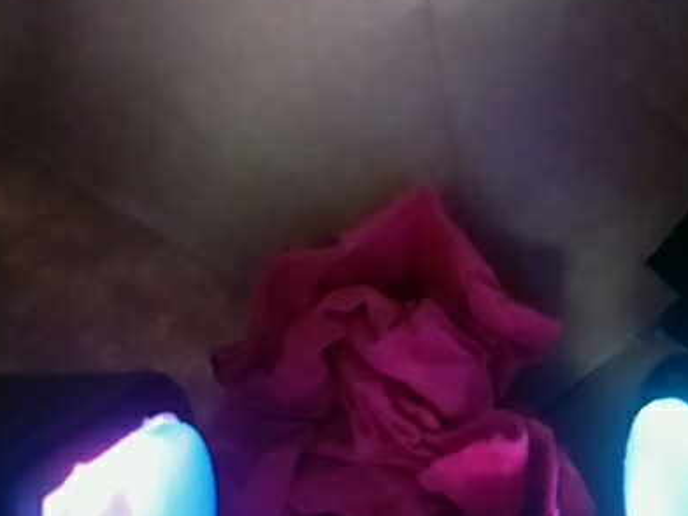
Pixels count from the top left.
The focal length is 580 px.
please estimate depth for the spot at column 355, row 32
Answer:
Approximately 82 mm.
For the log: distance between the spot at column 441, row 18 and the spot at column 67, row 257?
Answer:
Roughly 75 mm in a straight line.
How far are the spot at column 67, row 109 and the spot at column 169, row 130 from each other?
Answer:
I'd say 18 mm.
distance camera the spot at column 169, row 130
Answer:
I'd estimate 96 mm.
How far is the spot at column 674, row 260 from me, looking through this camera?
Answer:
It's about 89 mm away.
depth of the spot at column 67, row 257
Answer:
Close to 104 mm.
